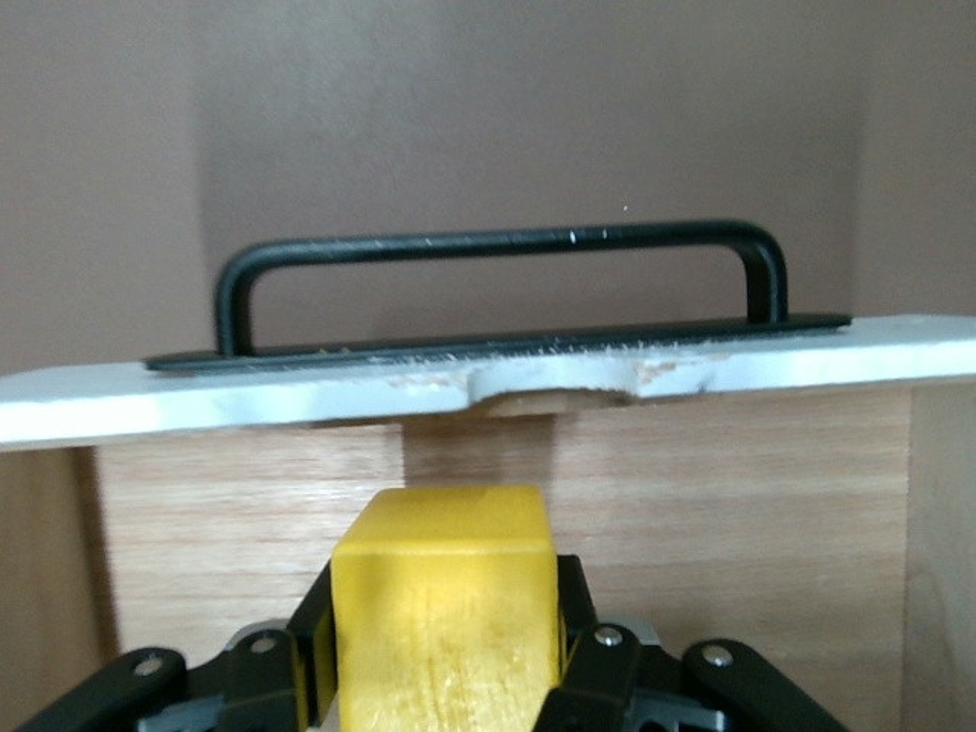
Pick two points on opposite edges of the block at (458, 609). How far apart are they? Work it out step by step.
True span ≈ 4.9 cm
Edge pixels: (335, 613), (557, 607)
Apparent span = √((557 - 335)² + (613 - 607)²) = 222 px
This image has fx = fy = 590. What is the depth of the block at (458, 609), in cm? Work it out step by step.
Distance from the camera = focal length × true span / apparent span = 590 × 4.9 / 222 = 13.0 cm
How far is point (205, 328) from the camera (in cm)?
30.4
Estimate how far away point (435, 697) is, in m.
0.132
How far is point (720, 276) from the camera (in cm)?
32.2
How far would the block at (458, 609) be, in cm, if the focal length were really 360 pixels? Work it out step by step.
Distance from the camera = focal length × true span / apparent span = 360 × 4.9 / 222 = 7.9 cm
